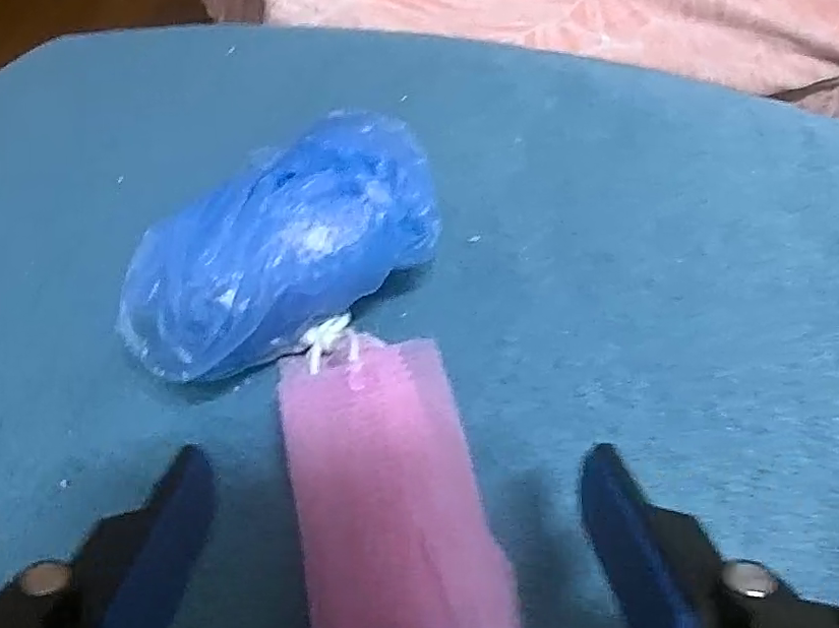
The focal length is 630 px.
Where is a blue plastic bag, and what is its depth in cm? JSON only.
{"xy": [284, 259], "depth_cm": 14.8}
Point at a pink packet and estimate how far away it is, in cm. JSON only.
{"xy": [396, 528], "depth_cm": 11.8}
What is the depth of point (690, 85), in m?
0.280
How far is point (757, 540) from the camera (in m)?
0.126
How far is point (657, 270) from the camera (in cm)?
19.1
